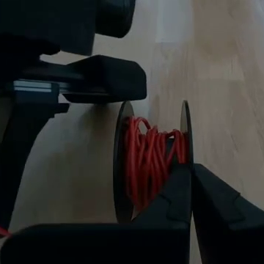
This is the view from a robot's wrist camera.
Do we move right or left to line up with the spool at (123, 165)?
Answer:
left
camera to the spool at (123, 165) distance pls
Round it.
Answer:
5 inches
